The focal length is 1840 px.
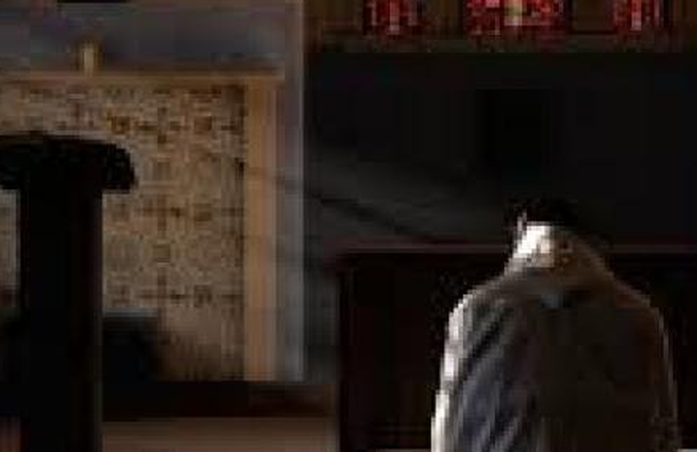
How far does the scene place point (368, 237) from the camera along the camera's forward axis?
13.5 metres

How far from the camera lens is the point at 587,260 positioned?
6.18m

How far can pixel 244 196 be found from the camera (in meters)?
12.8

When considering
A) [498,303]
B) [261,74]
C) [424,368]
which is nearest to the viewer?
[498,303]

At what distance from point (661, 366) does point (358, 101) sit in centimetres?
776

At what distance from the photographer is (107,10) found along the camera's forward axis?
512 inches

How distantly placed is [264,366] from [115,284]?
1.19m

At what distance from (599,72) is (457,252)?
5.37 m

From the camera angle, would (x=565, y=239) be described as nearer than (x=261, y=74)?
Yes

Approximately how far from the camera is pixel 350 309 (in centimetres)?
870

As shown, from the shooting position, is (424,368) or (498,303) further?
(424,368)

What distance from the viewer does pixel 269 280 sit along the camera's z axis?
42.4ft

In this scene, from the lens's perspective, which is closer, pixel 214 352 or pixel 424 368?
pixel 424 368

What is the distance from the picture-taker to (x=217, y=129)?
1281cm

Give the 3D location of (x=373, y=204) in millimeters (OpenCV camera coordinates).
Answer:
(181, -158, 13537)

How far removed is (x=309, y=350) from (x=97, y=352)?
180 inches

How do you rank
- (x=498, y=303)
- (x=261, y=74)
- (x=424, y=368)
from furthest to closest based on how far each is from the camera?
(x=261, y=74) → (x=424, y=368) → (x=498, y=303)

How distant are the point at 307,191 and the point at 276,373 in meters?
1.33

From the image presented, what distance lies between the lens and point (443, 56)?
13.8 meters

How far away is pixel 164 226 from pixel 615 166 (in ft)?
11.2

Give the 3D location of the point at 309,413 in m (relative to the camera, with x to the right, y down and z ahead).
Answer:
(-0.27, 1.30, 12.84)

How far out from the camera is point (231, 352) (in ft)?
42.0

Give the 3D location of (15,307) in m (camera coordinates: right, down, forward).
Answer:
(-2.30, 0.57, 12.78)
